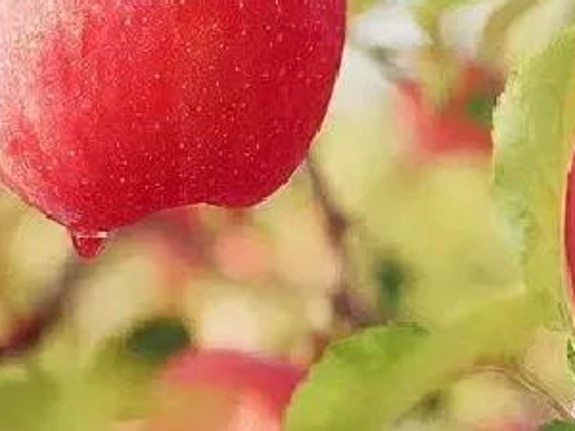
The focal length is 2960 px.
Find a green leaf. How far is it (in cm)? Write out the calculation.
Position in the image: (543, 152)
Edges: (543, 313), (566, 29)
Size in pixels = √((566 - 543)² + (313 - 29)²) = 285 px
Physical size ≈ 5.8 cm
Depth = focal length × physical size / size in pixels = 2960 × 5.8 / 285 = 60.2 cm
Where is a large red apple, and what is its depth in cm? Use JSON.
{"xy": [140, 6], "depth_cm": 56.3}
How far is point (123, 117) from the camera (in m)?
0.568
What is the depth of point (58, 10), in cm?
56.5
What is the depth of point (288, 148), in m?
0.584
